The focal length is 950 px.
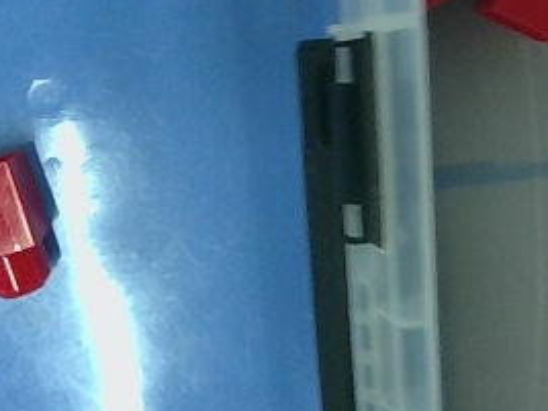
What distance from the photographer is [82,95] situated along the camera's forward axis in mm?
395

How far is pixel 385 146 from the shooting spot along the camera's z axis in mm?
239

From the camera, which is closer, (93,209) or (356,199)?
(356,199)

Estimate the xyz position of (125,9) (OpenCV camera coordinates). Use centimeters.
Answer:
(-6.2, -8.2, 38.9)

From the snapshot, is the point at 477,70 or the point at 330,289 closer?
the point at 330,289

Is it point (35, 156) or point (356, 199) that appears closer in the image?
point (356, 199)

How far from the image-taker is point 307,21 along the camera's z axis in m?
0.39

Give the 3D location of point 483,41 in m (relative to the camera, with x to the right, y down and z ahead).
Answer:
(0.088, -0.069, 0.402)

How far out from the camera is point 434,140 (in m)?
0.41

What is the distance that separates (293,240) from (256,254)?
0.02 metres

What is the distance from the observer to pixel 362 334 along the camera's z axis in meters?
0.26

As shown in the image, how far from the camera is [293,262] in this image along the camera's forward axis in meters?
0.42

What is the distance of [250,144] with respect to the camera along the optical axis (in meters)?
0.41

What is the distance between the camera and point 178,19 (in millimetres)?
392

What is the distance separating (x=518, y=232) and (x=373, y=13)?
8.36 inches

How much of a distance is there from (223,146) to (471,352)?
14.4 cm

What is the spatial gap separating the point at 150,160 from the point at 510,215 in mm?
158

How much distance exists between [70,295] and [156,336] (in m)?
0.04

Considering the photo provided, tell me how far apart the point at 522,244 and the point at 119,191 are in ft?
0.58

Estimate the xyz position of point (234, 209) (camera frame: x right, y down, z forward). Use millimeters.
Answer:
(-17, 2, 410)

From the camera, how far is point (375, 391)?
0.849 feet
